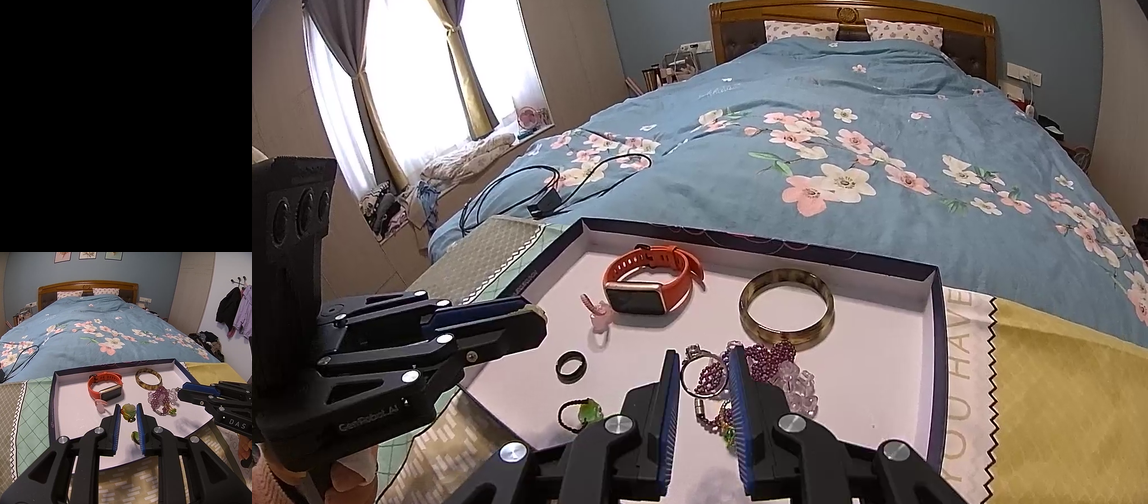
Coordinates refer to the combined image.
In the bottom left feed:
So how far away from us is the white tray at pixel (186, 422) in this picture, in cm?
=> Close to 19.6cm.
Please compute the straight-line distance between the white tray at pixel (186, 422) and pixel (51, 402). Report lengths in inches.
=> ~9.5in
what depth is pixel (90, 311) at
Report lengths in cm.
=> Estimated at 106.2cm.
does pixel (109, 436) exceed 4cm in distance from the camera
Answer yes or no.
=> yes
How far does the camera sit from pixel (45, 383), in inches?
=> I'd estimate 8.6in.
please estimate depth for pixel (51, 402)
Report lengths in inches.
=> Somewhere near 6.3in.
